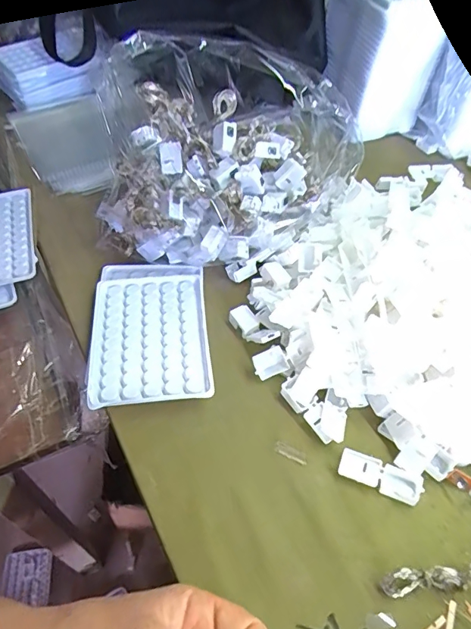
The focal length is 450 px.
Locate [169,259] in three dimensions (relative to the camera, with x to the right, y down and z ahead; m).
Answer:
(-0.063, -0.052, 0.431)

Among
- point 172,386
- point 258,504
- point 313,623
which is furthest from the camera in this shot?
point 172,386

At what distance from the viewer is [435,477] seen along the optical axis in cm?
32.1

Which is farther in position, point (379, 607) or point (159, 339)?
point (159, 339)

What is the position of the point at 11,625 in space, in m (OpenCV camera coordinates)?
(-0.108, 0.150, 0.218)

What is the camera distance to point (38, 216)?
1.519 feet

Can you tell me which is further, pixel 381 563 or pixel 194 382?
pixel 194 382

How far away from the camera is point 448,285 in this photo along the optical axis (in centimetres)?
36.4

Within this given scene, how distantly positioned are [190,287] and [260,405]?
0.126 metres

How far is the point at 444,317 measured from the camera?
354 mm

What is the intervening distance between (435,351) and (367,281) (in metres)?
0.074

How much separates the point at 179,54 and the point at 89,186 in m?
0.168

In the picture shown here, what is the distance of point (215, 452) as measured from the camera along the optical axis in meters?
0.328

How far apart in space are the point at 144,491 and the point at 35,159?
446 millimetres

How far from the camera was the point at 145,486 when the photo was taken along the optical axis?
1.054ft

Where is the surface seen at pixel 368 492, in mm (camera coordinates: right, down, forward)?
(93, 124, 315)

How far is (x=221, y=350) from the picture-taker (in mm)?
377

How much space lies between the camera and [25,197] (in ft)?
1.565

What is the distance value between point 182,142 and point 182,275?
11.7cm

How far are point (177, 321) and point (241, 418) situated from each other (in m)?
0.099

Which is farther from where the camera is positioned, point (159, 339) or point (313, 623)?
point (159, 339)

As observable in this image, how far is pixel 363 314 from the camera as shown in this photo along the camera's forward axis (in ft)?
1.195

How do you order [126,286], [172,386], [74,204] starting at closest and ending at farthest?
1. [172,386]
2. [126,286]
3. [74,204]
